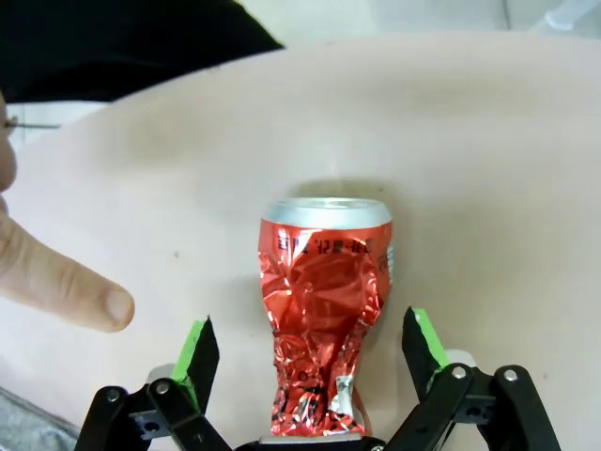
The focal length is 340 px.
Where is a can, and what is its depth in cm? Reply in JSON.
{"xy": [326, 258], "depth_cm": 12.0}
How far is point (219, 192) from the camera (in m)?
0.171
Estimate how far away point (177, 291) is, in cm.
19.1
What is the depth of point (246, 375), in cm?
19.2
